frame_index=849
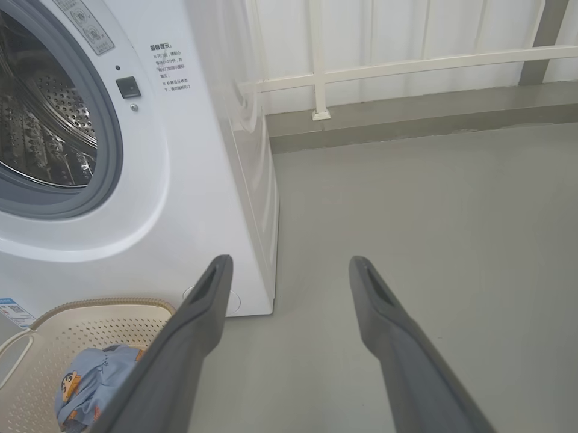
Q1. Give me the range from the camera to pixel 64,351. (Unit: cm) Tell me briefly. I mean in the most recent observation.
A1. I'd estimate 50.6 cm.

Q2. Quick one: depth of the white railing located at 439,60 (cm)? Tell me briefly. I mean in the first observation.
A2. 99.1 cm from the camera.

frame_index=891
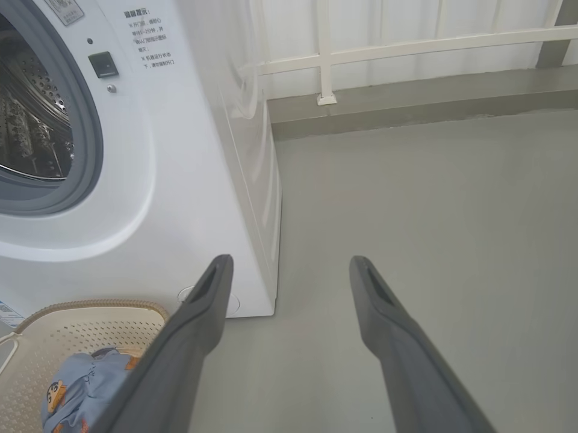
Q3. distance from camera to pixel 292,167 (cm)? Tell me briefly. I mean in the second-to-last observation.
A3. That's 100.0 cm.

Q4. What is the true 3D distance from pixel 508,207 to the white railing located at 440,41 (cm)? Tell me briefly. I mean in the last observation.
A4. Roughly 58.8 cm in a straight line.

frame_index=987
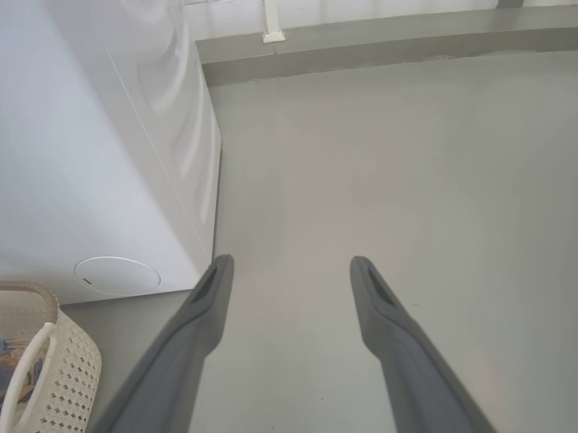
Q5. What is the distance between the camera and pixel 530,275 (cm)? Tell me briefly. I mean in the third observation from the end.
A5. Roughly 56.2 cm from the viewpoint.

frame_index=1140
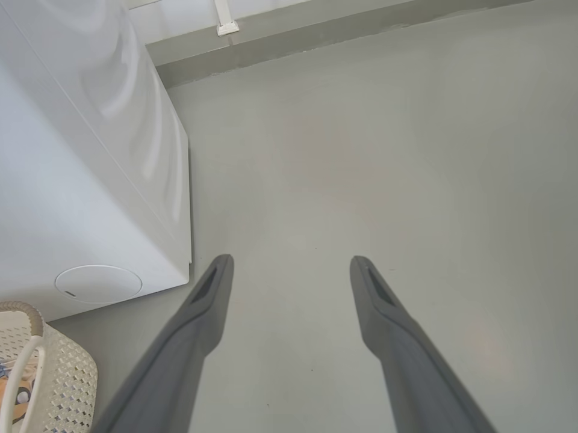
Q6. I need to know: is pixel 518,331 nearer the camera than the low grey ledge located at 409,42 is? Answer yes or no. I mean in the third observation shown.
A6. Yes.

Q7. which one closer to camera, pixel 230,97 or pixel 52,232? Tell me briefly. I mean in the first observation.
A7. That's pixel 230,97.

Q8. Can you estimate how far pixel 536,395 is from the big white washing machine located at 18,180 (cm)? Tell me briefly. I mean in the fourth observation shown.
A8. Looks like 53.8 cm.

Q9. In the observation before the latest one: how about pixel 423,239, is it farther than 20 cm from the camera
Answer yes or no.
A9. Yes.

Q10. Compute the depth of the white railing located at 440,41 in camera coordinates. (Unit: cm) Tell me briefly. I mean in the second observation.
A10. Around 92.2 cm.

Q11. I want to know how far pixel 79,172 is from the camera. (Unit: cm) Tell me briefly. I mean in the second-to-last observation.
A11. Estimated at 25.4 cm.

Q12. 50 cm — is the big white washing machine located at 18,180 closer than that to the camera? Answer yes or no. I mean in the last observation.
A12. Yes.

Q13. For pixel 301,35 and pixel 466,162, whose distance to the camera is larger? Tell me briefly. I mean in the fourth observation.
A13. Pixel 301,35 is further away.

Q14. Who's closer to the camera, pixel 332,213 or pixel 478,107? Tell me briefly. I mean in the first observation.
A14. Pixel 332,213 is closest.

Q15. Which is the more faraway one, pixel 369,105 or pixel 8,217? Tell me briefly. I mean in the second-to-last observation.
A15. Pixel 369,105, by depth.

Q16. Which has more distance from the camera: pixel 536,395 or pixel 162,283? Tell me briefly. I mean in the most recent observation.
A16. That would be pixel 162,283.

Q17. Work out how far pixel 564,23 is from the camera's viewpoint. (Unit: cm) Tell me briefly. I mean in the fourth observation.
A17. That's 74.8 cm.

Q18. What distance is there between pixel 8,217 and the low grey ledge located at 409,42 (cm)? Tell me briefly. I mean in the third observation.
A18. The distance is about 98.3 cm.

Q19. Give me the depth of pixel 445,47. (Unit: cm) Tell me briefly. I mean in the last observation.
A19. Approximately 76.7 cm.

